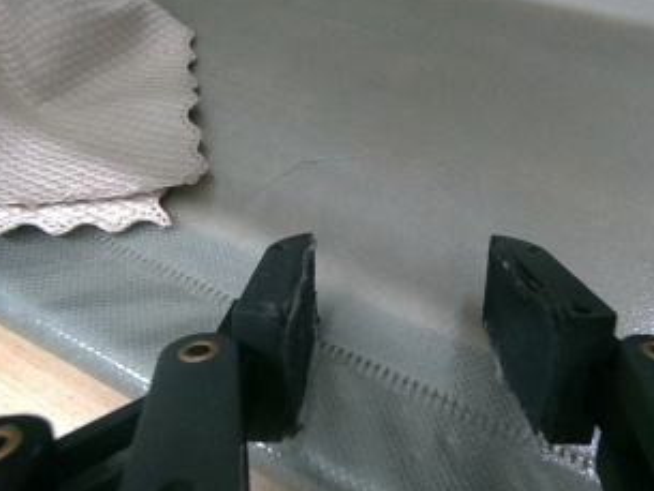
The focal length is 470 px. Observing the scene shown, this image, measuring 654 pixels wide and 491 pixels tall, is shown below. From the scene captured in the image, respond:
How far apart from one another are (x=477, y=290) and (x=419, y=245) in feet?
0.062

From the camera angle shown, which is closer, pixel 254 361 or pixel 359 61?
pixel 254 361

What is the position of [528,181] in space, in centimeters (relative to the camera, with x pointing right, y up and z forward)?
(5.6, 1.8, 12.5)

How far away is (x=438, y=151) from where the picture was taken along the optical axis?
139 millimetres

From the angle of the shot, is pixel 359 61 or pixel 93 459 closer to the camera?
pixel 93 459

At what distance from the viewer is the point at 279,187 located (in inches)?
5.50

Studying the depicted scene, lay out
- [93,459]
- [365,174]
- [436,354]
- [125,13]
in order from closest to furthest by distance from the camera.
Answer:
[93,459], [436,354], [365,174], [125,13]

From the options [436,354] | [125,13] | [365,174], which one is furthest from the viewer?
[125,13]

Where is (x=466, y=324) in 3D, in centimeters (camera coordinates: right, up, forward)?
(3.0, -1.7, 9.7)

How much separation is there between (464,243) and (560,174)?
3.9 centimetres

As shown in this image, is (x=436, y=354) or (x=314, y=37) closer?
(x=436, y=354)

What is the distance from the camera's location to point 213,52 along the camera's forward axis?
0.185 metres

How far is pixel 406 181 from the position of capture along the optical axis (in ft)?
0.433

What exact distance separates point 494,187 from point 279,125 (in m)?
0.076

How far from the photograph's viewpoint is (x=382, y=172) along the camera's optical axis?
136 mm

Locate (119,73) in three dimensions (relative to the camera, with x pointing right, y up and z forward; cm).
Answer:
(-7.7, 6.4, 17.8)

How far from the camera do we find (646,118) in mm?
142

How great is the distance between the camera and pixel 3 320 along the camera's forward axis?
0.409 feet

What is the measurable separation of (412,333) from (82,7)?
0.567ft

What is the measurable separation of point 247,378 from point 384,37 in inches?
6.01

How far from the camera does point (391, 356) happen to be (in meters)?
0.095

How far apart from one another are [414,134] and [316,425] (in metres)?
0.096

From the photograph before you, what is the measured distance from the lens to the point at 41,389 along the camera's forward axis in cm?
11.5
